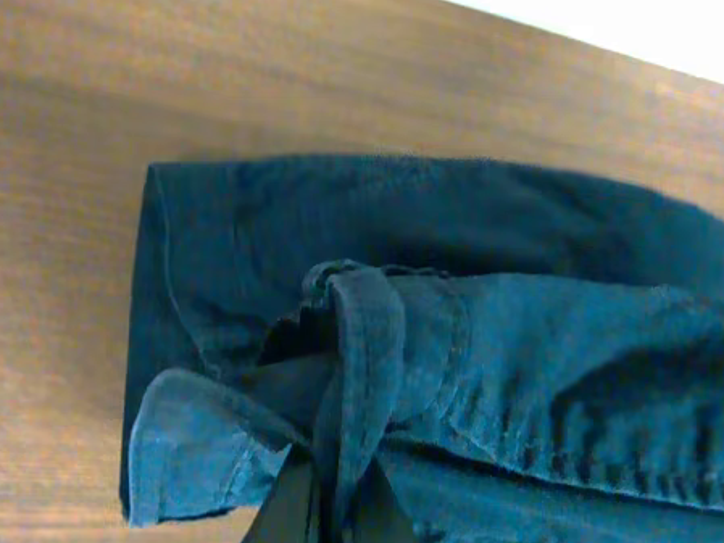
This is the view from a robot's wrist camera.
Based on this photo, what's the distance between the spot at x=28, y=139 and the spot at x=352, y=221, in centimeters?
19.8 cm
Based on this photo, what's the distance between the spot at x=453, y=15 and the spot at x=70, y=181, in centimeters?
31.5 cm
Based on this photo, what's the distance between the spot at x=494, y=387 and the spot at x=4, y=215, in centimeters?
27.5 cm
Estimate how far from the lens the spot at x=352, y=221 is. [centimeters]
33.2 cm
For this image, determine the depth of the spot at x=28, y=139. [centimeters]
29.8 cm
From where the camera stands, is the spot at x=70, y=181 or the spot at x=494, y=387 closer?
the spot at x=494, y=387
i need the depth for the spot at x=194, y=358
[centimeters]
27.8 cm
